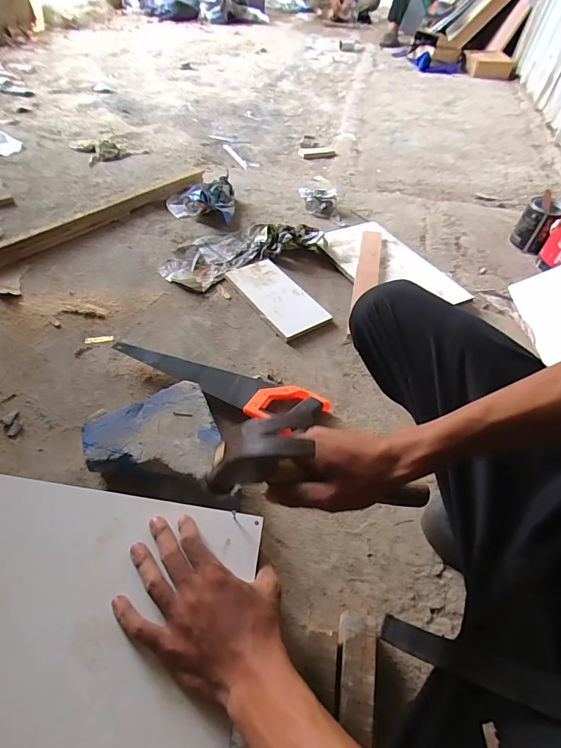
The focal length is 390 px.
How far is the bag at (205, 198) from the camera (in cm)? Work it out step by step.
Edge pixels: (166, 202), (235, 201)
True span ≈ 21.1 cm
Span in the image = √((235 − 166)² + (202 − 201)²) = 69 px
Distance from the camera = focal length × true span ÷ span in the image = 390 × 21.1 ÷ 69 = 119.3 cm
